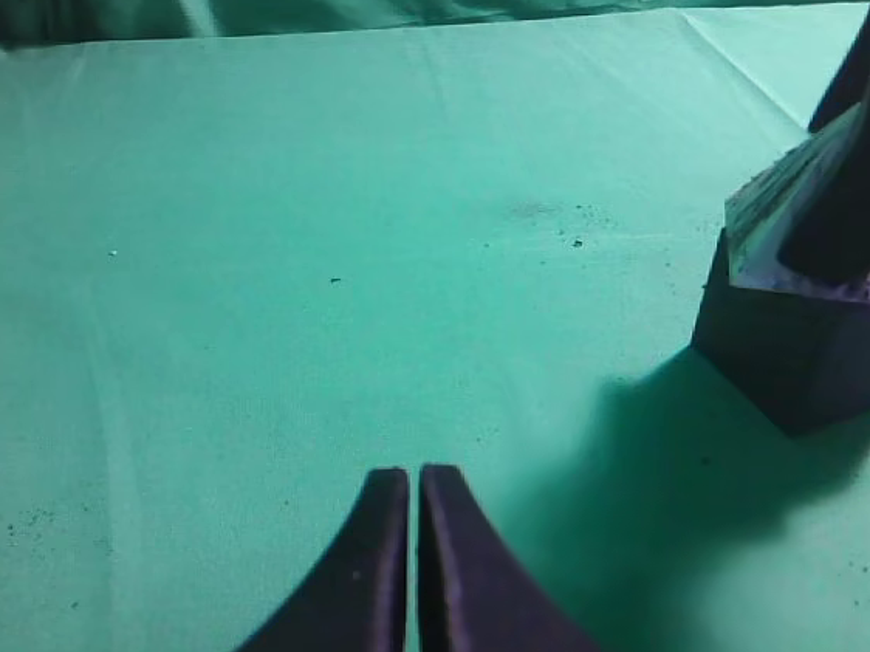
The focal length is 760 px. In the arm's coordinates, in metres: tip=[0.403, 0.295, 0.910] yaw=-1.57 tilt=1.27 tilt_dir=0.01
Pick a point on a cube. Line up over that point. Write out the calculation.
Cube: at (790, 358)
Going straight down, the gripper lands: below the picture
Offset right in the picture ~ 0.132 m
Offset up in the picture ~ 0.132 m
Picture right, in the arm's axes = (cos(yaw), sin(yaw)) = (cos(-1.57), sin(-1.57)) = (0.001, -1.000)
Picture up, in the arm's axes = (-sin(yaw), cos(yaw)) = (1.000, 0.001)
Move = offset right * picture right + offset up * picture up = 0.132 * (0.001, -1.000) + 0.132 * (1.000, 0.001) = (0.132, -0.132) m
Target = tip + move = (0.403, 0.295) + (0.132, -0.132) = (0.535, 0.163) m
Distance to move = sqrt(0.132**2 + (-0.132)**2) = 0.187 m
Lined up to begin with (within 0.02 m)? 0.187 >= 0.02, so no
